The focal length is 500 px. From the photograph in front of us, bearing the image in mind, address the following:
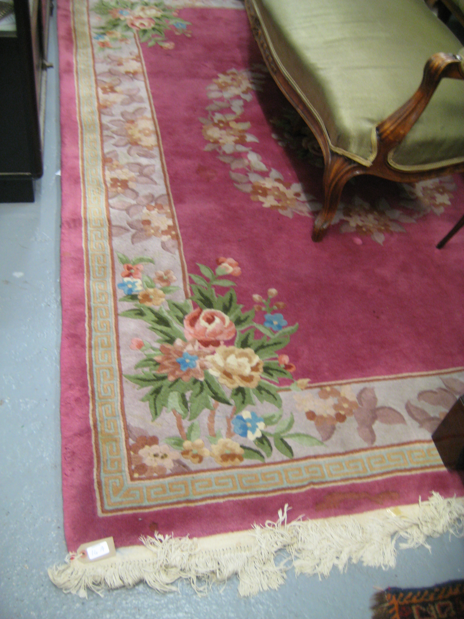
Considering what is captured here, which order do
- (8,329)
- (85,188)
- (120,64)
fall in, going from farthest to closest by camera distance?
(120,64) > (85,188) > (8,329)

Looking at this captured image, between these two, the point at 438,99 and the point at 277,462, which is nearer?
the point at 277,462

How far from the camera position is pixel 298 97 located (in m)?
1.69

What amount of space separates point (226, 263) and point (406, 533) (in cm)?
87

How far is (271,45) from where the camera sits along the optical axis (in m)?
1.85

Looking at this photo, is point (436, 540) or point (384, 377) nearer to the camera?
point (436, 540)

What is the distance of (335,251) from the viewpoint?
64.9 inches

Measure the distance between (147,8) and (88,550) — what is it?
2456 mm

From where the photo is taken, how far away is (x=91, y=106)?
6.40 ft

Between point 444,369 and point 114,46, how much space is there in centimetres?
194

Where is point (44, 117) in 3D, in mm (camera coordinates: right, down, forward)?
(-705, -722, 1890)

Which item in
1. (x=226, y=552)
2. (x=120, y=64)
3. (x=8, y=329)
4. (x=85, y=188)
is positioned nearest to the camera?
(x=226, y=552)

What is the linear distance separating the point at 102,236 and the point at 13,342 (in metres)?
0.43

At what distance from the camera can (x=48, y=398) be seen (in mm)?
1219

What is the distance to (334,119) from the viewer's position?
145 cm

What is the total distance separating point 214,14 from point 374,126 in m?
1.58

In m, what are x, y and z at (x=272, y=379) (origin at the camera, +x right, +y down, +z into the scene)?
(0.11, 0.18, 1.31)

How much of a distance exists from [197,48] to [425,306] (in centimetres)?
162

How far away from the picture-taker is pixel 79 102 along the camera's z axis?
1.95m

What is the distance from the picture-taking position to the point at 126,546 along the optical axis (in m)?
1.03

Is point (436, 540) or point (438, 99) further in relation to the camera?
point (438, 99)

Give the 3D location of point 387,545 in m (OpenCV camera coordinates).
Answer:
(0.34, 0.52, 1.10)

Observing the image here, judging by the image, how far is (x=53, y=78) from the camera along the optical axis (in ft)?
6.77
